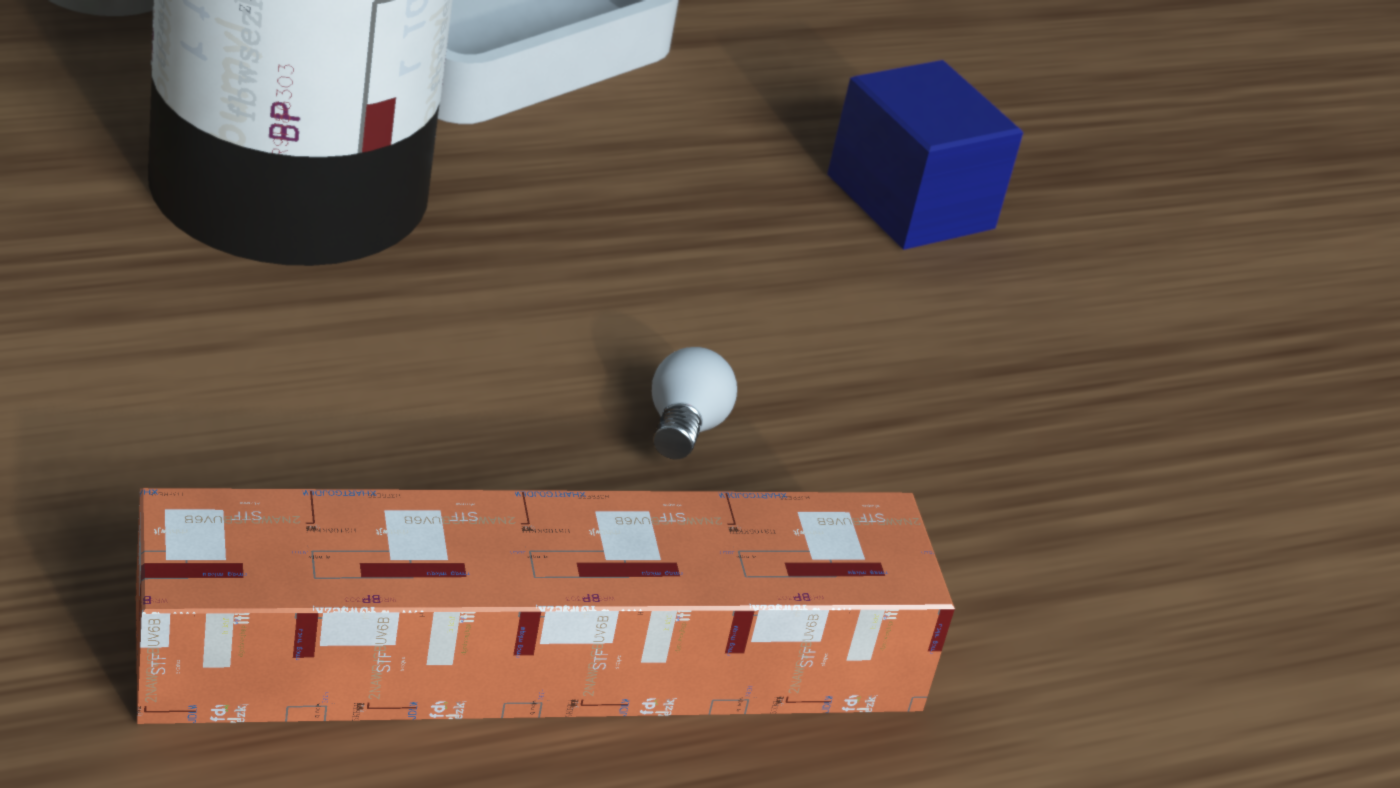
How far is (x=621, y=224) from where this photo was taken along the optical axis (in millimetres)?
810

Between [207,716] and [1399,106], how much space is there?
21.74 inches

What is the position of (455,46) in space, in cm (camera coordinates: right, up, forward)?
(-8.5, 12.1, 87.2)

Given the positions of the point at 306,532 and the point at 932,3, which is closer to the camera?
the point at 306,532

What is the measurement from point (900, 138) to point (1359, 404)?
0.17 m

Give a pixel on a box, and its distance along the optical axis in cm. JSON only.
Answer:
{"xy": [531, 604], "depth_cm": 60.9}

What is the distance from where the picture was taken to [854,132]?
2.731 ft

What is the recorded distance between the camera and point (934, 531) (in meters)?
0.72

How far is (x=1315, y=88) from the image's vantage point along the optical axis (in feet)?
3.14

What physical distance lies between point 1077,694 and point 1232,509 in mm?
104

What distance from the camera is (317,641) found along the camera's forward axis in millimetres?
602

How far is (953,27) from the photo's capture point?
948 millimetres

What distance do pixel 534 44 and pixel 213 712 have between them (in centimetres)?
30.9

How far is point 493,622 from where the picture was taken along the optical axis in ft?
2.00

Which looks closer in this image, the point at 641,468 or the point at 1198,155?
the point at 641,468

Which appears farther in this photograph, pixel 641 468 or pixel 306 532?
pixel 641 468

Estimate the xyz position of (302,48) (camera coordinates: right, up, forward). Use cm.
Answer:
(-11.3, 9.8, 71.6)

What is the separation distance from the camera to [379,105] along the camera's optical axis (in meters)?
0.74
